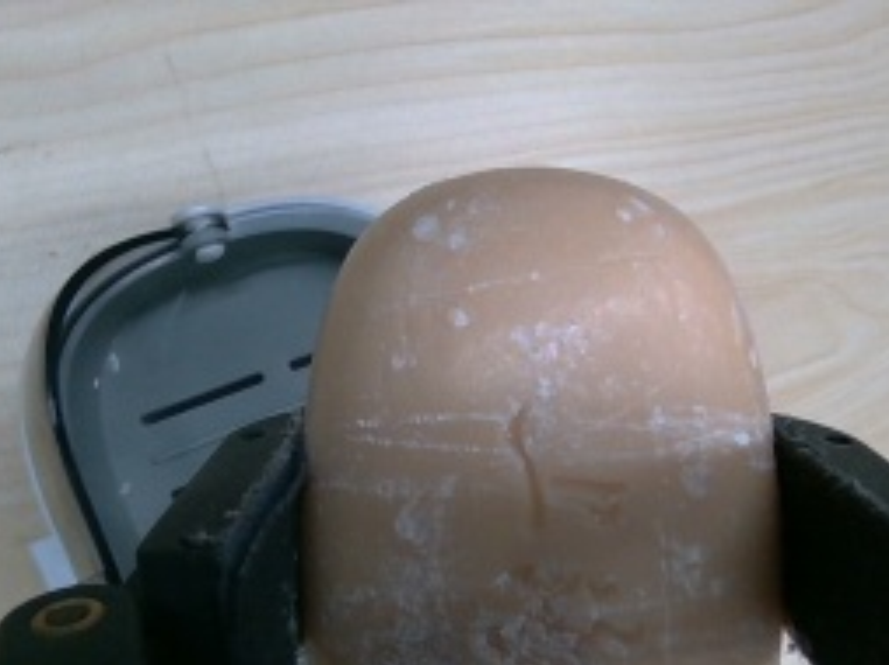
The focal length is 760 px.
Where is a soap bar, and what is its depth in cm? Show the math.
Location: (544, 621)
Edge pixels: (304, 506), (773, 500)
Span in pixels = sqrt((773 - 304)^2 + (506 - 500)^2) = 469 px
True span ≈ 5.4 cm
Distance from the camera = focal length * true span / span in pixels = 760 * 5.4 / 469 = 8.8 cm
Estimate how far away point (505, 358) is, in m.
0.083
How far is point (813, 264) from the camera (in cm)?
27.2
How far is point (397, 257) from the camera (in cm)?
8.9
